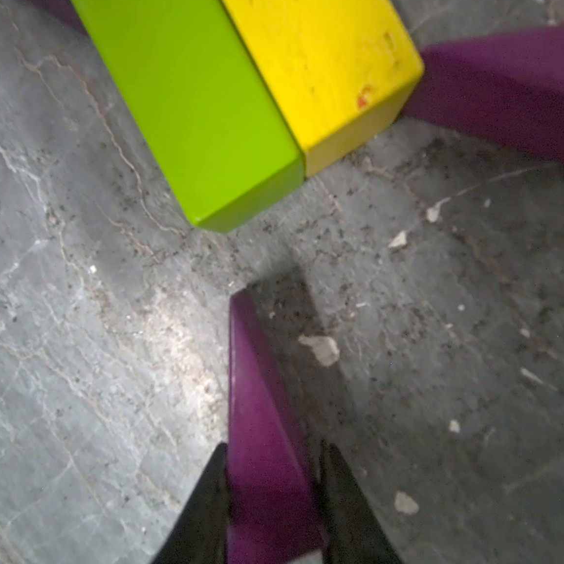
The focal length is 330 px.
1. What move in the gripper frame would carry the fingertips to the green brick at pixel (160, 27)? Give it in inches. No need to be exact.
Shift 1 in left, 4 in up and 1 in forward.
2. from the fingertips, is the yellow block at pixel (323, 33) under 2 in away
no
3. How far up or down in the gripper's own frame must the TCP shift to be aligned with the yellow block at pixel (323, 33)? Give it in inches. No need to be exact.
Shift 4 in up.
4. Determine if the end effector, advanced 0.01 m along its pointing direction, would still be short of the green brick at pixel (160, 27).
yes
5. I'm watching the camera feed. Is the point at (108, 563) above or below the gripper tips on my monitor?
In the photo, the point at (108, 563) is below the gripper tips.
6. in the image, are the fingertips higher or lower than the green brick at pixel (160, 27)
The fingertips are lower in the image.
